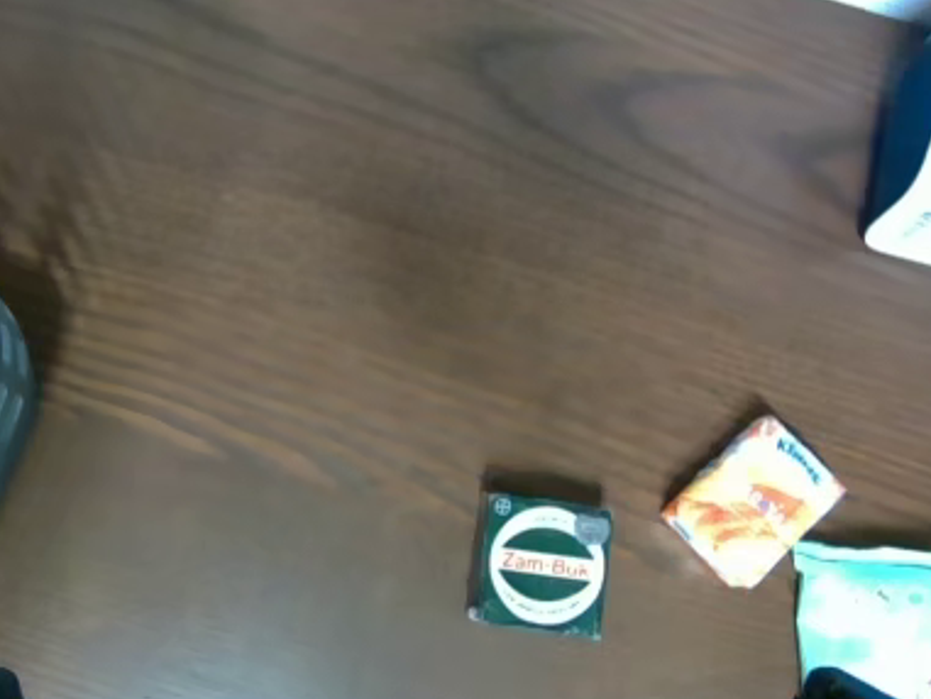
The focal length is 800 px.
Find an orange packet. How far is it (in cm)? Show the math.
Pixel: (763, 494)
Opposite edges: (701, 554), (807, 448)
Size in the image = √((807 - 701)² + (554 - 448)²) = 150 px
Actual size ≈ 7.4 cm
Distance = focal length · actual size / size in the image = 800 · 7.4 / 150 = 39.5 cm
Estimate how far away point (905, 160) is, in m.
0.412
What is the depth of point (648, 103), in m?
0.449
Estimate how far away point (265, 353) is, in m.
0.416
